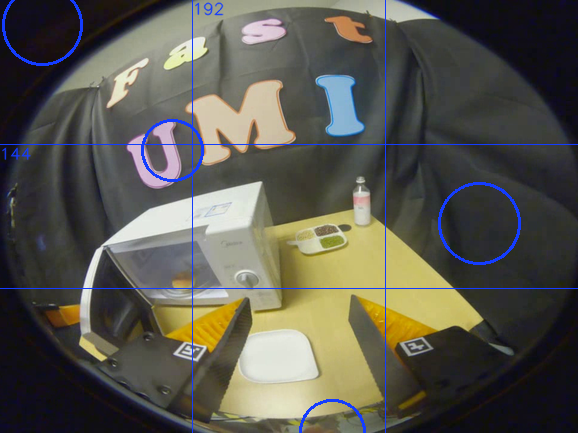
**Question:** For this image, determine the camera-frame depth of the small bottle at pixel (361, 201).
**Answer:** 61.9 cm

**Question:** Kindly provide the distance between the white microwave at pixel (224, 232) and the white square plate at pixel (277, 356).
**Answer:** 29.0 cm

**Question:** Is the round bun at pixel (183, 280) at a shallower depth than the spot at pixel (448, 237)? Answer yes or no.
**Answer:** Yes

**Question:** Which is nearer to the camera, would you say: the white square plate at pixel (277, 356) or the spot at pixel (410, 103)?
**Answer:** The white square plate at pixel (277, 356)

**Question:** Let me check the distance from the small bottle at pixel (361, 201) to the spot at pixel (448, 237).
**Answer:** 54.5 cm

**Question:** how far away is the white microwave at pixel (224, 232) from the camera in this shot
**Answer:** 30.2 cm

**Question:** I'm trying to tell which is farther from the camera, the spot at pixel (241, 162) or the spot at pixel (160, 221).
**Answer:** The spot at pixel (241, 162)

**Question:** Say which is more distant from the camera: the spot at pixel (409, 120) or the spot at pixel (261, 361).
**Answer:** The spot at pixel (409, 120)

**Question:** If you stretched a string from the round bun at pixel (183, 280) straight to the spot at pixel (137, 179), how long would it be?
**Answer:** 60.0 cm

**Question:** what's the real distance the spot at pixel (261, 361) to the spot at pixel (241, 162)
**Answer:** 70.2 cm

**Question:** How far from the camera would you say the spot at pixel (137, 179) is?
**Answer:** 66.6 cm

